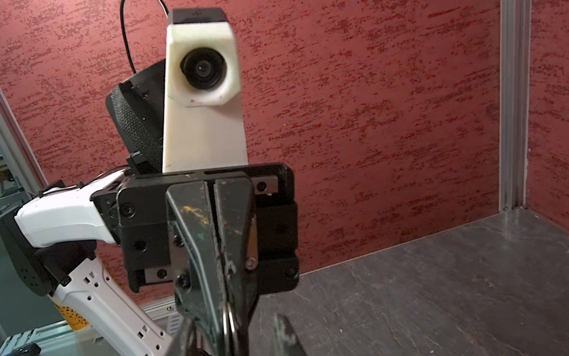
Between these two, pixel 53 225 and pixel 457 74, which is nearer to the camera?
pixel 53 225

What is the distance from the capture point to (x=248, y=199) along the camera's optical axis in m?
0.16

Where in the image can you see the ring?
(228, 336)

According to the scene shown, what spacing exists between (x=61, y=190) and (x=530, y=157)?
3.032ft

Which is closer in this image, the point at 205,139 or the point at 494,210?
the point at 205,139

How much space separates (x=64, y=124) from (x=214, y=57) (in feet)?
2.00

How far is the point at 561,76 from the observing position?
2.245ft

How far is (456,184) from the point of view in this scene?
85.1cm

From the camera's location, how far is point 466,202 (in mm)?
879

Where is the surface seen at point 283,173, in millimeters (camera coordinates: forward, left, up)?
(197, 2, 3)

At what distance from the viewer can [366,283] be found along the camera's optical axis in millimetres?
733

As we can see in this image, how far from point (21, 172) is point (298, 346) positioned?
740 mm

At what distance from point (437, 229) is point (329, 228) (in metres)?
0.28

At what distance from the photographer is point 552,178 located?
0.78 meters

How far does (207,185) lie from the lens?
0.545ft

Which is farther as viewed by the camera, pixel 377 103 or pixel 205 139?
pixel 377 103

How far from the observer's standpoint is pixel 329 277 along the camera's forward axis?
0.76m

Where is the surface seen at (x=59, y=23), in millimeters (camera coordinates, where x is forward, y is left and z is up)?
(517, 415, 267)
